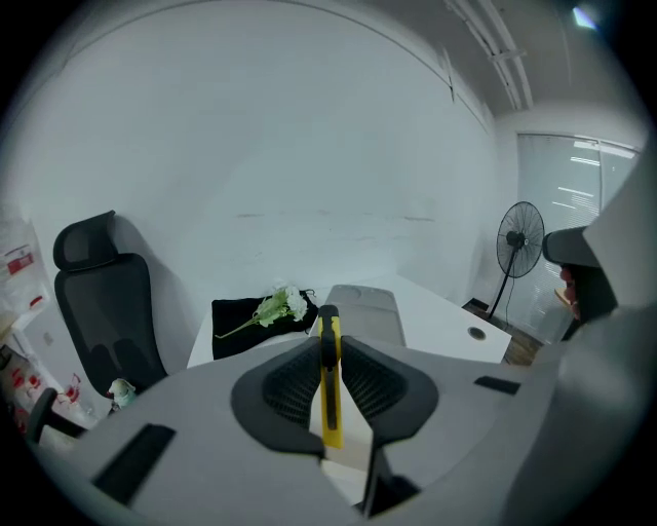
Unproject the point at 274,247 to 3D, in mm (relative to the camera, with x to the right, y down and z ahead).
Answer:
(-188, -53, 525)

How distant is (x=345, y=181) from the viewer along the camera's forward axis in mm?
551

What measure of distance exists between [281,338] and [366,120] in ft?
2.78

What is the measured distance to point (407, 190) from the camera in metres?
0.68

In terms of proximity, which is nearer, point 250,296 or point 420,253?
point 250,296

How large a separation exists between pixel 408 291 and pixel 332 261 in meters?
0.37

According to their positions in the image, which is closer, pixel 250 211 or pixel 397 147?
pixel 250 211

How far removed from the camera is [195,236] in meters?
0.41

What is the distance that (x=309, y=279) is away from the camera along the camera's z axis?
24.30 inches

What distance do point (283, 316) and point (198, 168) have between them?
0.52m

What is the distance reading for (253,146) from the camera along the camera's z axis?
15.49 inches

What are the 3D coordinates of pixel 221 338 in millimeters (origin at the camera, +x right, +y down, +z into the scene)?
(-292, 208, 349)

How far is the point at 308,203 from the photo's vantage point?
1.725 feet

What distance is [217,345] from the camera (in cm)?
32.4

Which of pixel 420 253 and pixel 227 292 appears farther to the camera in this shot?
pixel 420 253

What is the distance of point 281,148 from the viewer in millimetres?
430

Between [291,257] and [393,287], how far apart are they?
1.557 feet

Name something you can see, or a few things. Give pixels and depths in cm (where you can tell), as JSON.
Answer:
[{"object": "knife", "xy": [330, 396]}, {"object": "box", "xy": [364, 307], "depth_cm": 39.8}]
